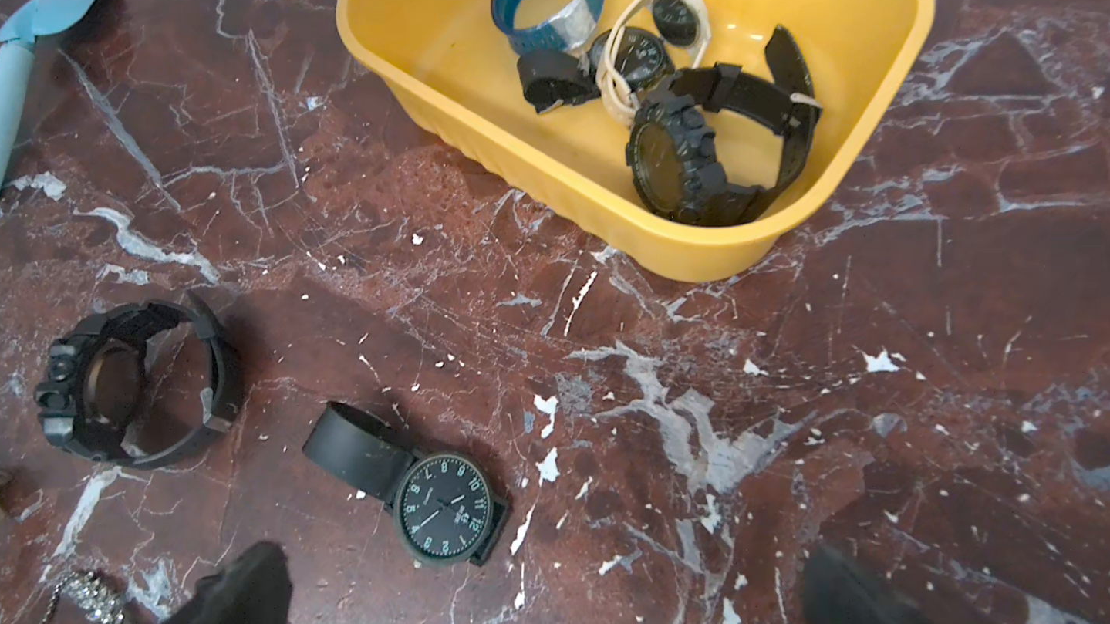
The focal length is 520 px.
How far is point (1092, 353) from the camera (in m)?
0.202
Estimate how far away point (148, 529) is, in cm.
24.0
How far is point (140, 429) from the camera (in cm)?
26.1
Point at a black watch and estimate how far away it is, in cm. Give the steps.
Position in the image: (442, 502)
Opposite edges: (329, 403), (490, 552)
Size in the image = √((490 - 329)² + (552 - 403)²) = 219 px
True size ≈ 8.8 cm
Depth = focal length · true size / size in the image = 520 · 8.8 / 219 = 20.9 cm
